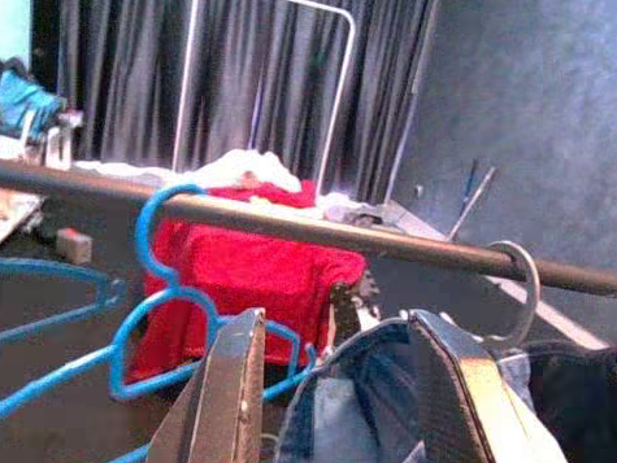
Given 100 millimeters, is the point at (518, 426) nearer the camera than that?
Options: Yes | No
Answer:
Yes
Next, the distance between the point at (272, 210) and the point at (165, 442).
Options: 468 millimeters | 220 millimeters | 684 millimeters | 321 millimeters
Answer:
220 millimeters
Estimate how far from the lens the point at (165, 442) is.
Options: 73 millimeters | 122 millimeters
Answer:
73 millimeters
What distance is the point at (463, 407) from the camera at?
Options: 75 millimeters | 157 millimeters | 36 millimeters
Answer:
75 millimeters
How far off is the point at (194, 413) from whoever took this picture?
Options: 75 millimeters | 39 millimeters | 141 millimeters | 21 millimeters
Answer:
75 millimeters
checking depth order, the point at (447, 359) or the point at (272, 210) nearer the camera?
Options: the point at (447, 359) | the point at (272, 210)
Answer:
the point at (447, 359)
